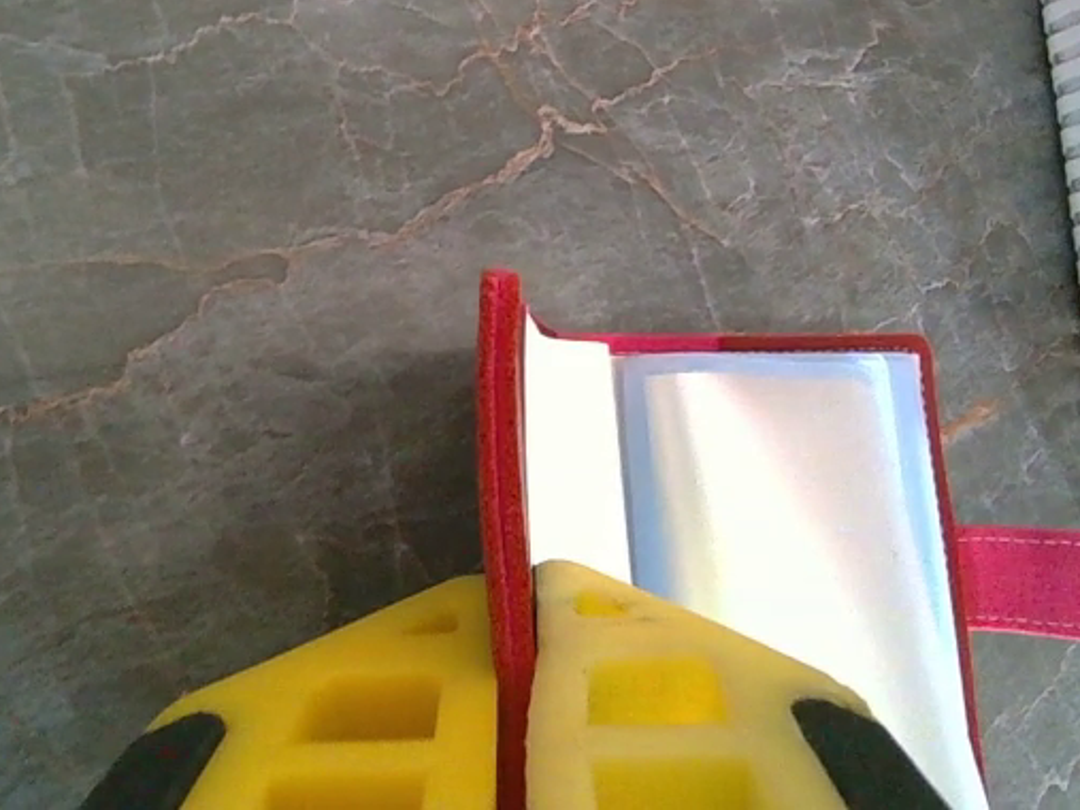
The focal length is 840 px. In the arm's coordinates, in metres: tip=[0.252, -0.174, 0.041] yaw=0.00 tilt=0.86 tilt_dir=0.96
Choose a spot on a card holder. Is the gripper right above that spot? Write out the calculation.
Card holder: pixel (503, 429)
Spot straight below the gripper: (409, 583)
Offset right in the image ≈ -0.016 m (measured in the arm's xy plane; from this camera angle, the point appears right of the landing spot)
Offset up in the image ≈ 0.018 m
Image right, in the arm's axes = (cos(yaw), sin(yaw)) = (cos(0.00), sin(0.00)) = (1.000, 0.000)
Image up, in the arm's axes = (-sin(yaw), cos(yaw)) = (0.000, 1.000)
Move = offset right × image right + offset up × image up = -0.016 × (1.000, 0.000) + 0.018 × (0.000, 1.000) = (-0.016, 0.018) m
Goal = tip + move = (0.252, -0.174) + (-0.016, 0.018) = (0.236, -0.156) m
Length of the move = √((-0.016)² + 0.018²) = 0.024 m
Lined up (within 0.02 m)? 0.024 ≥ 0.02, so no
